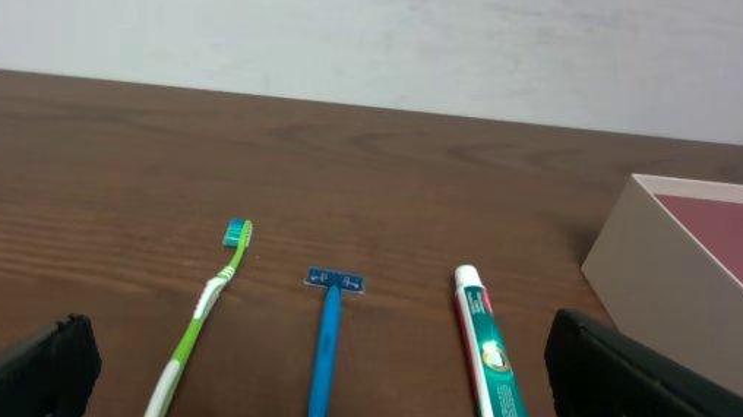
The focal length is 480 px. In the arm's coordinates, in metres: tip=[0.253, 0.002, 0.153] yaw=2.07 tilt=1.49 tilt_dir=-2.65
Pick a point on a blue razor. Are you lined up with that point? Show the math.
Blue razor: at (338, 281)
Where the gripper would land if lowered vertically: below the picture
Offset right in the picture ~ 0.038 m
Offset up in the picture ~ 0.181 m
Picture right, in the arm's axes = (cos(yaw), sin(yaw)) = (cos(2.07), sin(2.07)) = (-0.479, 0.878)
Picture up, in the arm's axes = (-sin(yaw), cos(yaw)) = (-0.878, -0.479)
Move = offset right * picture right + offset up * picture up = 0.038 * (-0.479, 0.878) + 0.181 * (-0.878, -0.479) = (-0.177, -0.053) m
Target = tip + move = (0.253, 0.002) + (-0.177, -0.053) = (0.076, -0.051) m
Distance to move = sqrt((-0.177)**2 + (-0.053)**2) = 0.185 m
Lined up (within 0.02 m)? 0.185 >= 0.02, so no
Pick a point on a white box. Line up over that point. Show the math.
White box: at (679, 267)
Where the gripper would land if lowered vertically: below the picture
Offset right in the picture ~ 0.232 m
Offset up in the picture ~ 0.148 m
Picture right, in the arm's axes = (cos(yaw), sin(yaw)) = (cos(2.07), sin(2.07)) = (-0.479, 0.878)
Picture up, in the arm's axes = (-sin(yaw), cos(yaw)) = (-0.878, -0.479)
Move = offset right * picture right + offset up * picture up = 0.232 * (-0.479, 0.878) + 0.148 * (-0.878, -0.479) = (-0.241, 0.133) m
Target = tip + move = (0.253, 0.002) + (-0.241, 0.133) = (0.012, 0.135) m
Distance to move = sqrt((-0.241)**2 + 0.133**2) = 0.275 m
Lined up to begin with (within 0.02 m)? 0.275 >= 0.02, so no
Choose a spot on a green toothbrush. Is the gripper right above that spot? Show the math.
Green toothbrush: at (237, 239)
Where the gripper would land if lowered vertically: below the picture
Offset right in the picture ~ -0.038 m
Offset up in the picture ~ 0.217 m
Picture right, in the arm's axes = (cos(yaw), sin(yaw)) = (cos(2.07), sin(2.07)) = (-0.479, 0.878)
Picture up, in the arm's axes = (-sin(yaw), cos(yaw)) = (-0.878, -0.479)
Move = offset right * picture right + offset up * picture up = -0.038 * (-0.479, 0.878) + 0.217 * (-0.878, -0.479) = (-0.172, -0.137) m
Target = tip + move = (0.253, 0.002) + (-0.172, -0.137) = (0.081, -0.135) m
Distance to move = sqrt((-0.172)**2 + (-0.137)**2) = 0.220 m
Lined up (within 0.02 m)? 0.220 >= 0.02, so no
